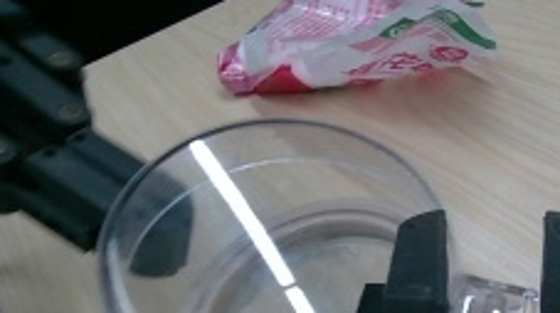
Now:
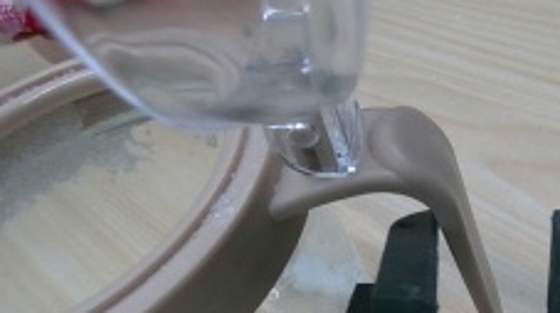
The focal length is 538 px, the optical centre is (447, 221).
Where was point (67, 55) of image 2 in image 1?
[285, 119]
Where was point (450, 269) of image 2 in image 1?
out of view
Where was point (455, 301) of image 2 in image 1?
out of view
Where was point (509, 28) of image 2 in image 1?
out of view
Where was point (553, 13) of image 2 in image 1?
out of view
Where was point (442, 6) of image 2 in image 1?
out of view
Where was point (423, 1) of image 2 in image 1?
out of view
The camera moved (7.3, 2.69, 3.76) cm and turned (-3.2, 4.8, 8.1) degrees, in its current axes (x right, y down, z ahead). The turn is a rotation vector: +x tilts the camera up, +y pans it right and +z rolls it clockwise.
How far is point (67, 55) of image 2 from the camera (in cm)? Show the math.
Same point in image 1: (285, 119)
Lens distortion: small
Without the rotation = (285, 119) rotated by (3.2, -4.8, -8.1) degrees = (217, 112)
Disparity in x = 217 − 67 = 150 px
Pixels from centre = 217 − 447 = -230 px
Depth = (focal length × move right − pixels from centre × move ahead) ÷ disparity = (538 × 7.3 − (-230) × 3.76) ÷ 150 = (3927.4 − (-864.8)) ÷ 150 = 4792.2 ÷ 150 = 31.9 cm
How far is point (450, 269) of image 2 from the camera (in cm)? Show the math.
Same point in image 1: out of view, so can't triangulate
Depth by eye ≈ 17.6 cm
